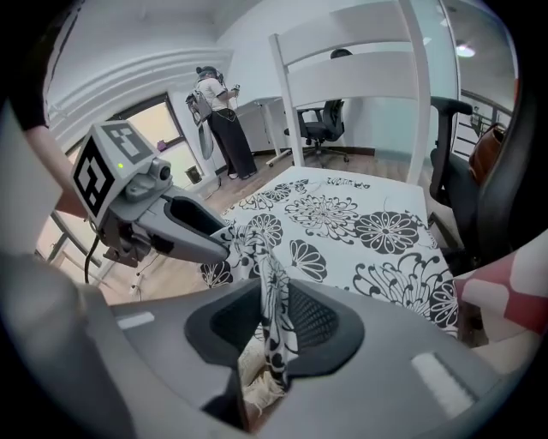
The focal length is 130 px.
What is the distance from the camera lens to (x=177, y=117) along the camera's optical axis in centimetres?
149.2

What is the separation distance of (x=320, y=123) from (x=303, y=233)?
1.449 meters

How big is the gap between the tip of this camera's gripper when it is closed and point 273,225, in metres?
0.122

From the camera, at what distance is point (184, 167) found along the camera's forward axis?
6.325ft

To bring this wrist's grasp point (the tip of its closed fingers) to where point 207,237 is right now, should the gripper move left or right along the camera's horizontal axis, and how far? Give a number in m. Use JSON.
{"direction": "left", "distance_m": 0.071}

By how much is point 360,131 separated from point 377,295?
1790mm

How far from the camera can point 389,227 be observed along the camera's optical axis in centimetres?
15.6

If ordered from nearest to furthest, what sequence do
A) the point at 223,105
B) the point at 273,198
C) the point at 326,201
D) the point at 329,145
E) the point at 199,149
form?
the point at 326,201
the point at 273,198
the point at 223,105
the point at 329,145
the point at 199,149

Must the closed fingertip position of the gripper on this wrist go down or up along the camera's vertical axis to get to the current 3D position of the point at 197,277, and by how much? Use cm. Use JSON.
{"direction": "down", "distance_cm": 34.5}

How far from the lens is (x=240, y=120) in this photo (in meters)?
2.114

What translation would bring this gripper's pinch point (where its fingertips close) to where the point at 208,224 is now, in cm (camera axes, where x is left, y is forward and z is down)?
(9.2, 6.0, -4.1)

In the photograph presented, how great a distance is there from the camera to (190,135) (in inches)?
65.73

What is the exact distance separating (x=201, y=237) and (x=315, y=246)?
0.141 m

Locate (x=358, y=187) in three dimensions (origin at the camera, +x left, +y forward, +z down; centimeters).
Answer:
(-15.1, 21.9, -5.4)

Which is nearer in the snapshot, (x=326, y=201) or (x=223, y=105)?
(x=326, y=201)

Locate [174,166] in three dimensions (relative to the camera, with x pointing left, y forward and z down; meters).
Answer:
(1.817, 1.784, -0.850)

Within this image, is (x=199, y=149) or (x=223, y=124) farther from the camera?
(x=199, y=149)

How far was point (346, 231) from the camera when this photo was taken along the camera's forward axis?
7.01 inches

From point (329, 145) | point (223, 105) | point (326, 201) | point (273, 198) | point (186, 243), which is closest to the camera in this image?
point (186, 243)

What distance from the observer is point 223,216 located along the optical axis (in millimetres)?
286

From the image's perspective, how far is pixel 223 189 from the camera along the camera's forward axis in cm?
165.7

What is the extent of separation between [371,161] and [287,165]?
1.062 metres

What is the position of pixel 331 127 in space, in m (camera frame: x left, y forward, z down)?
(-0.492, 1.014, -0.828)

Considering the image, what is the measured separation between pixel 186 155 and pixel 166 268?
2020mm

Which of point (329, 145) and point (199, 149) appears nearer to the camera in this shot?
point (329, 145)

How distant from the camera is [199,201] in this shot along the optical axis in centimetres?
16.2

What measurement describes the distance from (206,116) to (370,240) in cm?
174.0
